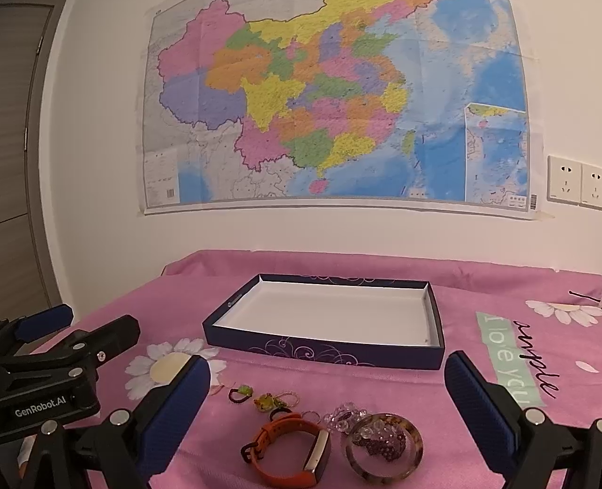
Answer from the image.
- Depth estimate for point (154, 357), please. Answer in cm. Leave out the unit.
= 32.6
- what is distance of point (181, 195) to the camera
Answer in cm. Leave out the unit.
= 67.6
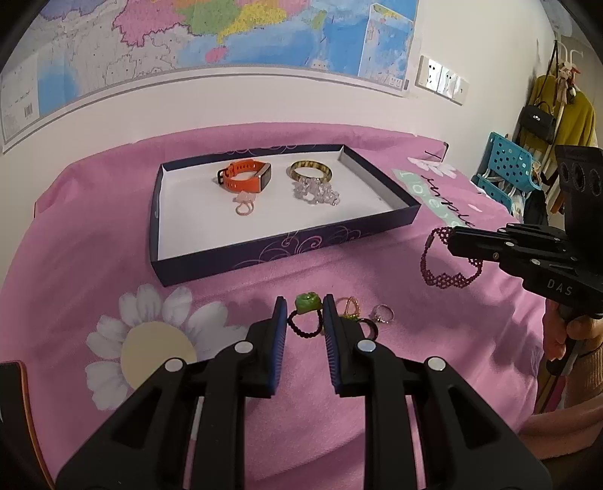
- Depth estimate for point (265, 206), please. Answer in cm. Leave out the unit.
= 26.5
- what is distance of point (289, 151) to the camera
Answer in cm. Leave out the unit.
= 34.2
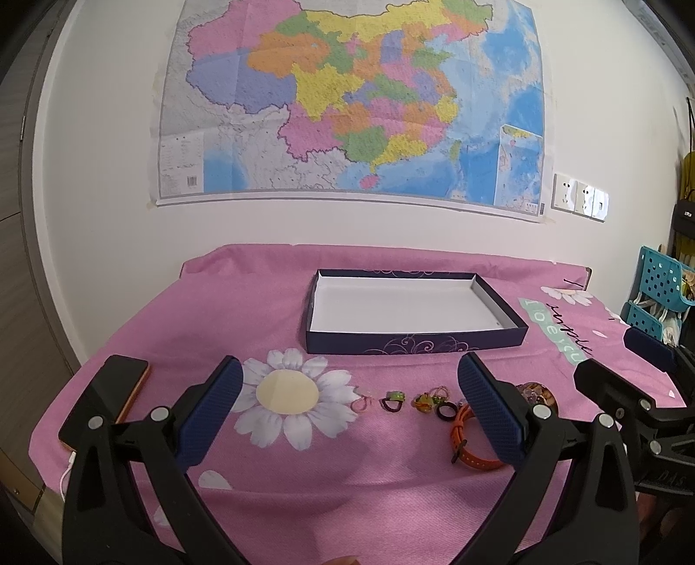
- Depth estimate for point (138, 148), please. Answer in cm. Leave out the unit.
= 45.0
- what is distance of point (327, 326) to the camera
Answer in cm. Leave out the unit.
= 35.5
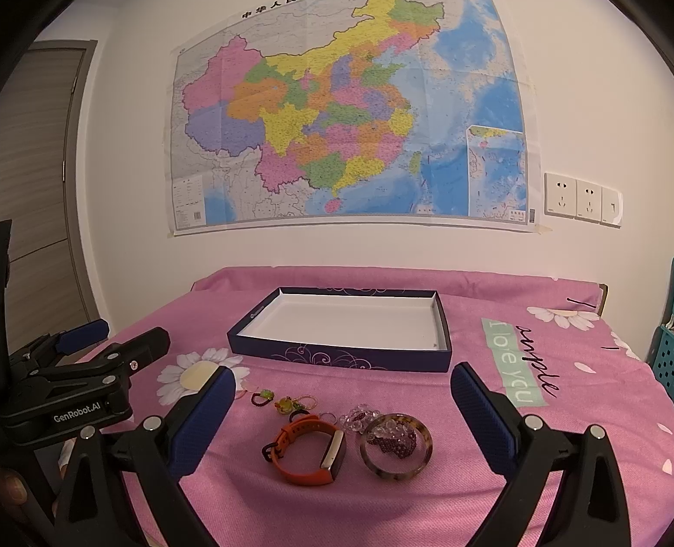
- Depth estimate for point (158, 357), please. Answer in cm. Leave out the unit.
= 13.1
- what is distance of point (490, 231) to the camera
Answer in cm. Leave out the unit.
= 47.2
